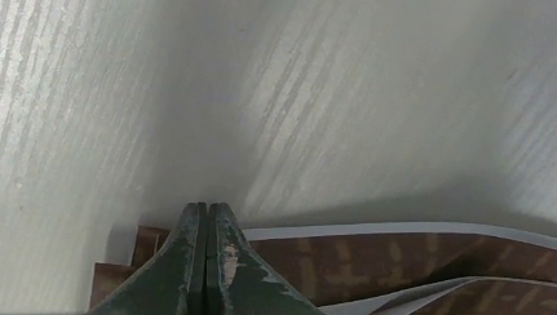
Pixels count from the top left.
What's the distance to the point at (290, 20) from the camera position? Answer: ~0.132 meters
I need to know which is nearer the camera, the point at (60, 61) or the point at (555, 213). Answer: The point at (60, 61)
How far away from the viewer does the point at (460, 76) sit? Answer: ~0.147 meters
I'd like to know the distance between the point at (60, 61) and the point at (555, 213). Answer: ~0.144 meters
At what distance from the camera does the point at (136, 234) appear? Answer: ~0.149 meters
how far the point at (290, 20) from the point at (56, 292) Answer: ~0.099 meters
